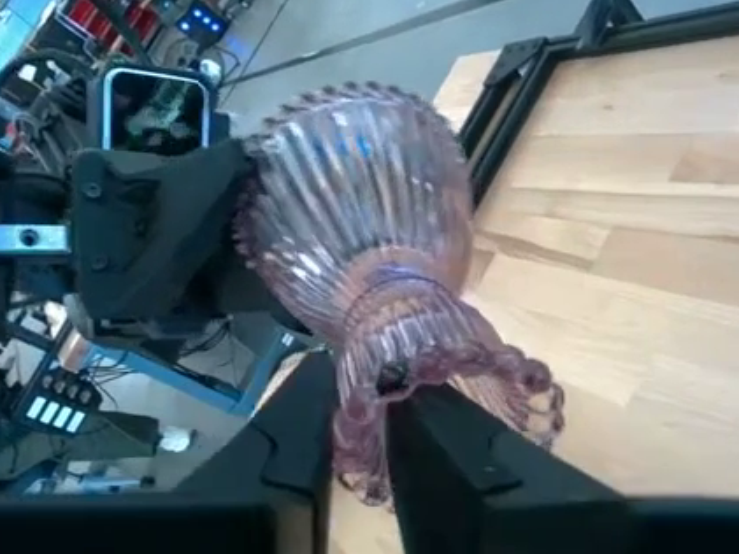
est. distance the spot at pixel (504, 197) to the spot at pixel (378, 137) (cm): 50.4
real distance the spot at pixel (316, 474) to the spot at pixel (211, 6) (cm): 547.5
viewer distance to the spot at pixel (495, 7) (cm): 256.7
